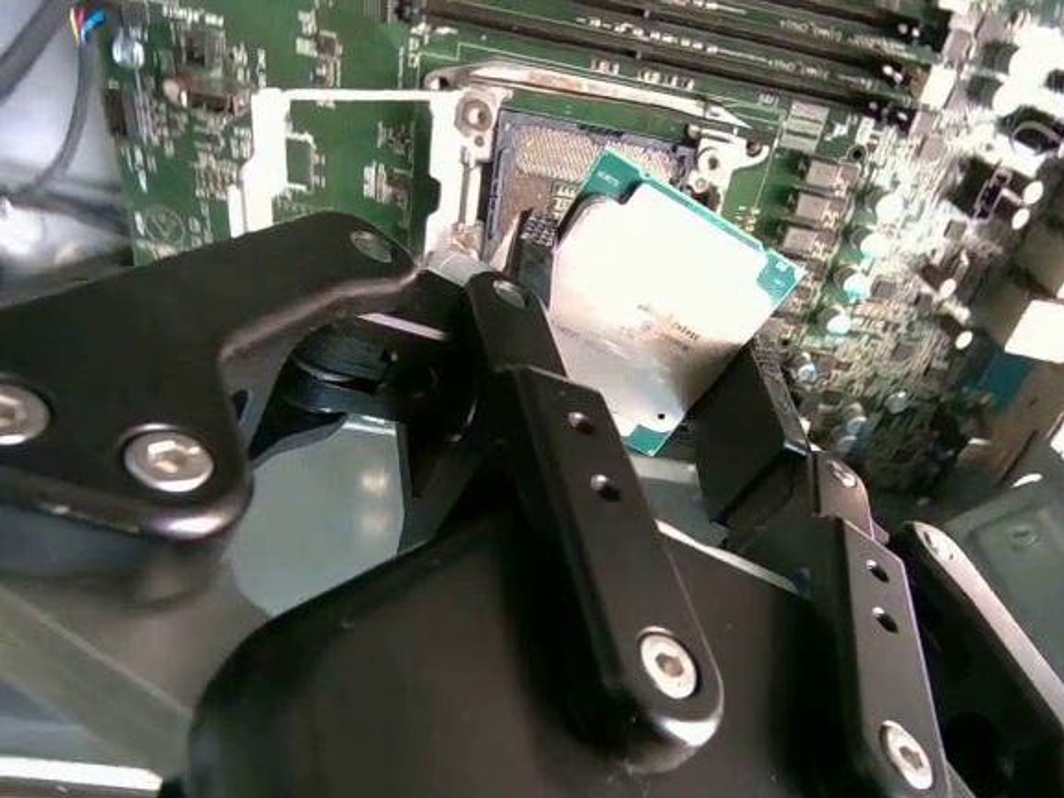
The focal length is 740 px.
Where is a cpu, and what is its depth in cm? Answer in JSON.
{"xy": [675, 298], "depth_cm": 14.8}
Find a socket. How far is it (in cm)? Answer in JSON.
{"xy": [556, 167], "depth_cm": 22.3}
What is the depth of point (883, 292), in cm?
25.2
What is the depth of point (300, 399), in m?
0.104
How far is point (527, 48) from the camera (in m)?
0.205
